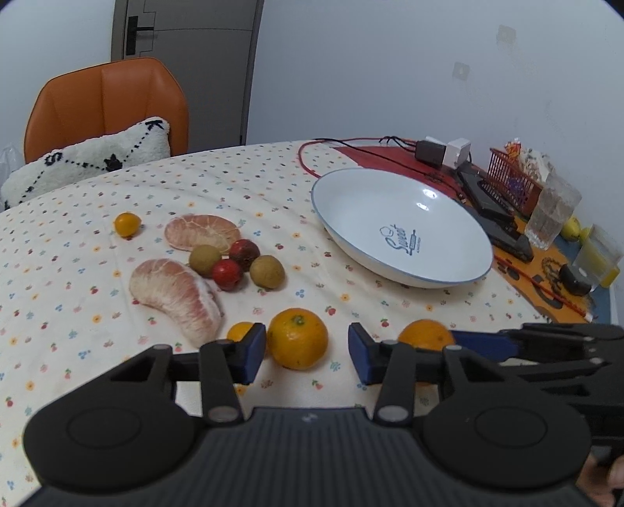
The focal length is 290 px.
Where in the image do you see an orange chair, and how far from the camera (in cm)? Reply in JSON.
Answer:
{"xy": [104, 100], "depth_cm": 55.9}

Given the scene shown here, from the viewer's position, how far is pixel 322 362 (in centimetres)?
18.9

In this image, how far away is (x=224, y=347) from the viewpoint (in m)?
0.11

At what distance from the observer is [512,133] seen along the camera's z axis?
596mm

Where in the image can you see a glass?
(551, 211)

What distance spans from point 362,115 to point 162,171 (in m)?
0.90

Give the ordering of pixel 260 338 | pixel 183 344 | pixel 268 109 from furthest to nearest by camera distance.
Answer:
pixel 268 109, pixel 183 344, pixel 260 338

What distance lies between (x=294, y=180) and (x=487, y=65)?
0.71m

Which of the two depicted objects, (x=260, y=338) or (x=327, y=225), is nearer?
(x=260, y=338)

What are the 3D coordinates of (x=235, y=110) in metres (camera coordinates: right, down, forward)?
(-0.479, -0.984, 1.684)

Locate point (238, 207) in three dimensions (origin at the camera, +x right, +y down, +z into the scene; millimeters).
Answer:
(-78, -60, 316)

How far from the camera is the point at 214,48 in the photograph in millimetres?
1316

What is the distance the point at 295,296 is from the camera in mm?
229

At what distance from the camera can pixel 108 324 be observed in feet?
0.57

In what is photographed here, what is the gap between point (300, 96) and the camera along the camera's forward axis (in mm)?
1275

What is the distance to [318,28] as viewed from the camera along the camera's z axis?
101.8 cm

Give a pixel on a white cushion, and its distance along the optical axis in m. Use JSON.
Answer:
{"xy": [85, 163], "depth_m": 0.500}

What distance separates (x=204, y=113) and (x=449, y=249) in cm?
175.4

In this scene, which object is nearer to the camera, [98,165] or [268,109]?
[98,165]

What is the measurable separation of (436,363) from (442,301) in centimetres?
17.5
